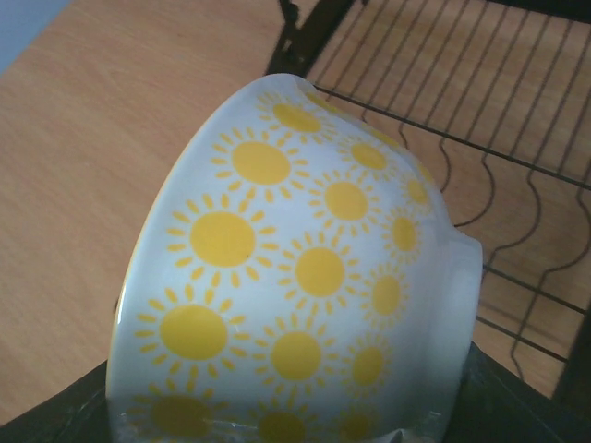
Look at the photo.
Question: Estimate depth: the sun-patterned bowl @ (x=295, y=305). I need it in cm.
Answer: 6.0 centimetres

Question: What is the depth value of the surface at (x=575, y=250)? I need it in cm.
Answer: 27.7 centimetres

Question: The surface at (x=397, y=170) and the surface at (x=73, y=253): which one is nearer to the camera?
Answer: the surface at (x=397, y=170)

